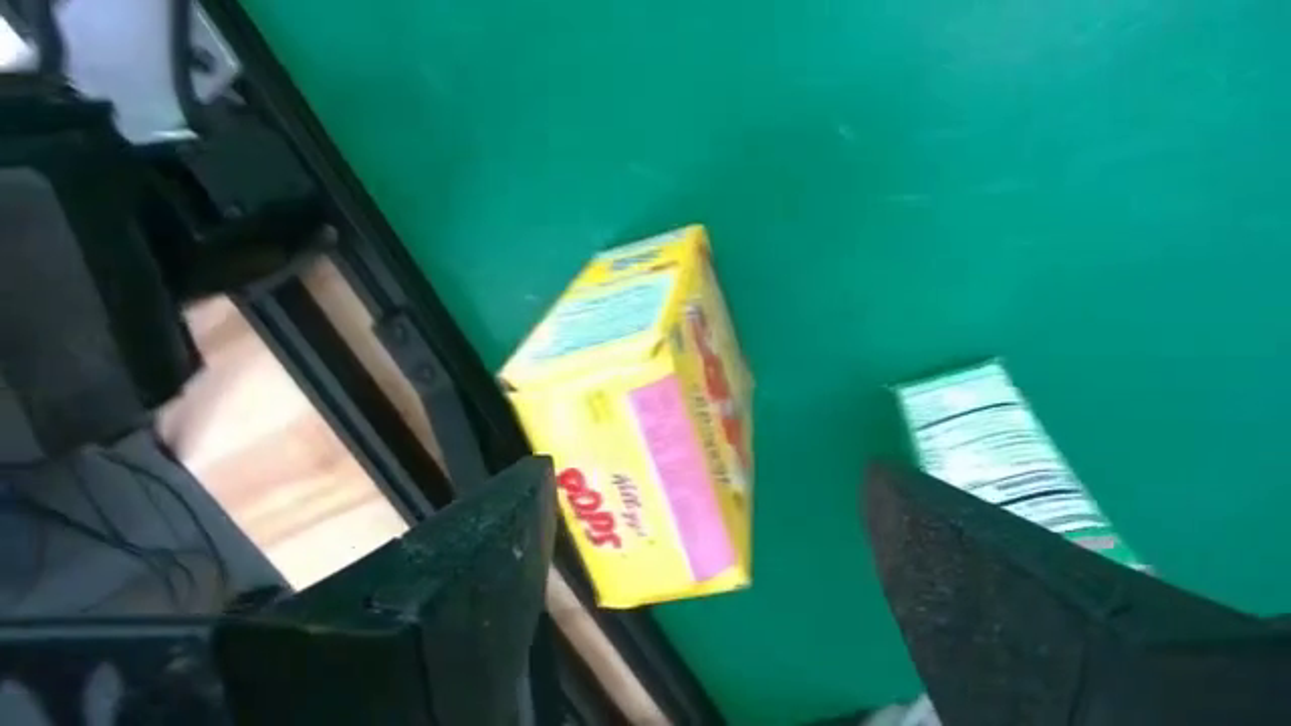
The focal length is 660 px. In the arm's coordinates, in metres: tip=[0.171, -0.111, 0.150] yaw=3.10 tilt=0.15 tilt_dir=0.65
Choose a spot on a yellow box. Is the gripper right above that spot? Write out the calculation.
Yellow box: at (642, 420)
Where the gripper would land: (725, 237)
Gap right in the image ≈ -0.017 m
Gap up in the image ≈ -0.014 m
Image right, in the arm's axes = (cos(yaw), sin(yaw)) = (cos(3.10), sin(3.10)) = (-0.999, 0.042)
Image up, in the arm's axes = (-sin(yaw), cos(yaw)) = (-0.042, -0.999)
Move = gap right × image right + gap up × image up = -0.017 × (-0.999, 0.042) + (-0.014) × (-0.042, -0.999) = (0.018, 0.013) m
Goal = tip + move = (0.171, -0.111) + (0.018, 0.013) = (0.189, -0.098) m
Length of the move = √(0.018² + 0.013²) = 0.022 m
Lined up (within 0.02 m)? 0.022 ≥ 0.02, so no
